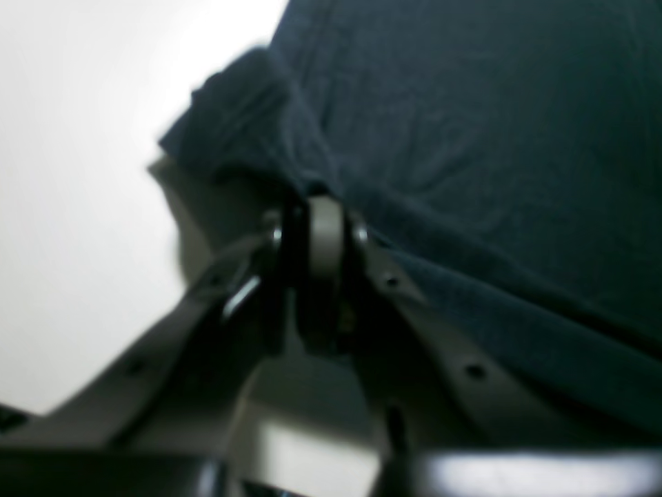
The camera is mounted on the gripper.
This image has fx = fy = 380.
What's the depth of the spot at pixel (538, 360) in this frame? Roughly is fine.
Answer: Approximately 19 centimeters.
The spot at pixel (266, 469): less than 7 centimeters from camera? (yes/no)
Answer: No.
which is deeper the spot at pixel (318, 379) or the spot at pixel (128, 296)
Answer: The spot at pixel (318, 379) is further away.
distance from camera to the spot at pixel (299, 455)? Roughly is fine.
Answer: 13 centimeters.
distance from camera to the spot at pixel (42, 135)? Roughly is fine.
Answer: 12 centimeters.
